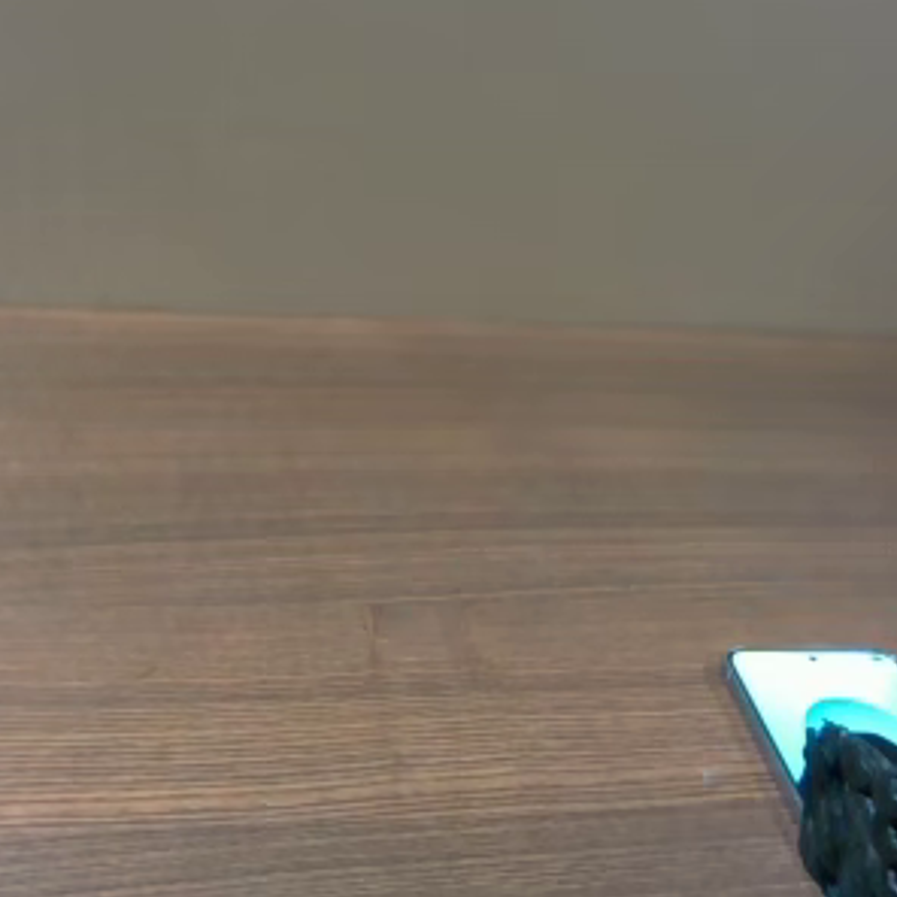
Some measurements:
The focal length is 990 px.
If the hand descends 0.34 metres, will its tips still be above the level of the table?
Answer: Nope.
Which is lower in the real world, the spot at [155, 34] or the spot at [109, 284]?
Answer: The spot at [109, 284].
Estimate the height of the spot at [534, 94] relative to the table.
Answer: About 0.147 metres.
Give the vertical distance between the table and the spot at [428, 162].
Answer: About 0.103 metres.
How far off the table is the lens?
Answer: About 0.251 metres.
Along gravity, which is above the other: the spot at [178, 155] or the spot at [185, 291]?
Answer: The spot at [178, 155].
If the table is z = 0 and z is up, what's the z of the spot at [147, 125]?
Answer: About 0.116 metres.
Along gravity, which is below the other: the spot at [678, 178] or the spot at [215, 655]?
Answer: The spot at [215, 655].
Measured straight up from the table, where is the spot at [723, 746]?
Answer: About 0.000 metres.
